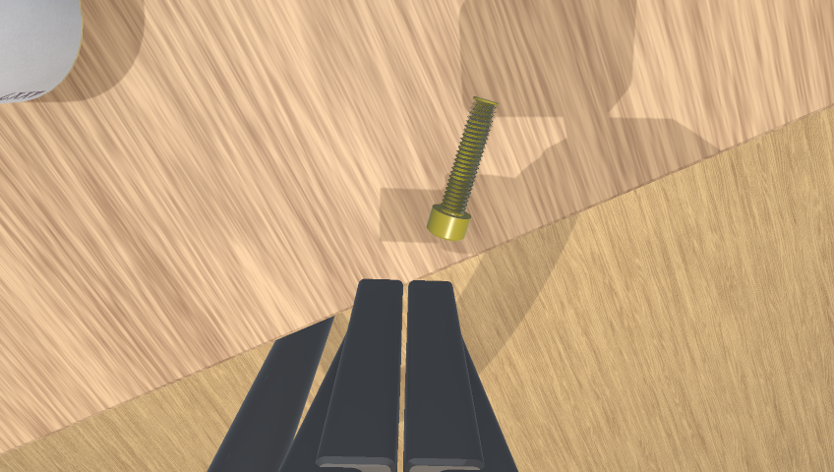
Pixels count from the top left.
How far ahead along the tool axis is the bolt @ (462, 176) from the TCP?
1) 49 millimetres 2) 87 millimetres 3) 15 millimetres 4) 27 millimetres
2) 87 millimetres
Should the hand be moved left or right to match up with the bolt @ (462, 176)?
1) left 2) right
2) right
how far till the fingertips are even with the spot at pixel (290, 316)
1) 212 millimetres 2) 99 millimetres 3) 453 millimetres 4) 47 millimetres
2) 99 millimetres
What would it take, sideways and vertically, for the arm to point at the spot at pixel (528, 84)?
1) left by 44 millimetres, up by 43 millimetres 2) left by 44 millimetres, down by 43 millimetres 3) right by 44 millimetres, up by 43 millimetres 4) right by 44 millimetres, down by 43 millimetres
3) right by 44 millimetres, up by 43 millimetres
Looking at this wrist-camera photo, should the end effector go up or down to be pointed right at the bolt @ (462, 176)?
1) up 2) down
1) up
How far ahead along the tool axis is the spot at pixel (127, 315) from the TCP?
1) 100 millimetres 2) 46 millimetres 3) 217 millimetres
1) 100 millimetres
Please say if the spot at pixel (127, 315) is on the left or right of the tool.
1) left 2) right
1) left
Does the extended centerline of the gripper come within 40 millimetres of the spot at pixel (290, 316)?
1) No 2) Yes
1) No
